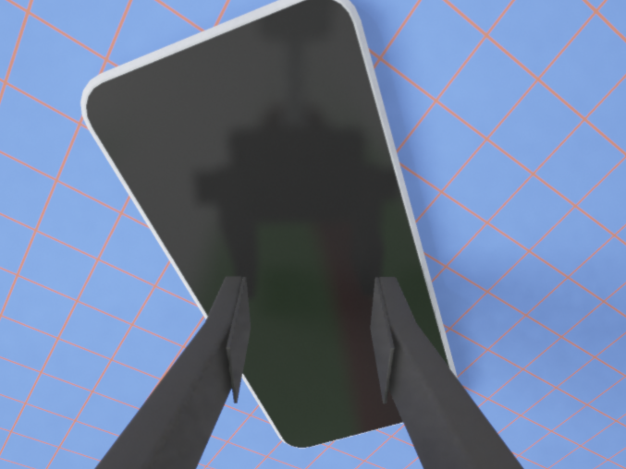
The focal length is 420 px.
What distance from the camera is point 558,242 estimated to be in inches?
5.62

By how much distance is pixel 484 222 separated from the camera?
13.8 cm

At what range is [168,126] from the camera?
0.367 feet

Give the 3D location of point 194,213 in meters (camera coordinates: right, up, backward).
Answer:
(-0.035, 0.006, -0.124)

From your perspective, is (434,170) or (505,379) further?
(505,379)

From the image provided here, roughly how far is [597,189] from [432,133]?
58 millimetres

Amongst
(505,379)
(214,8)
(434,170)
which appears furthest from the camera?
(505,379)

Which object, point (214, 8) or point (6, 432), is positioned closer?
point (214, 8)

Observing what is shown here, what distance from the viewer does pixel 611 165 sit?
0.428 feet

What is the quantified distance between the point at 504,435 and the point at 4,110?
22.4 cm

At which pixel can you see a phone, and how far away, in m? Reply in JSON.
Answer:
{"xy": [276, 198], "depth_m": 0.123}

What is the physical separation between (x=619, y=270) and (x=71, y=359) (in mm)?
203

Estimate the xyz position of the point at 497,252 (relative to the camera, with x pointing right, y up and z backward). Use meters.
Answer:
(0.063, -0.006, -0.144)

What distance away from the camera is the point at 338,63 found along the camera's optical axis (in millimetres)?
106

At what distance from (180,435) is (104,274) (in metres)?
0.08

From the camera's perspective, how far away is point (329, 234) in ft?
0.42

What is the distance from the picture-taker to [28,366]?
16.1cm

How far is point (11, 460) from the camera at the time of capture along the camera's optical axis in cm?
18.6
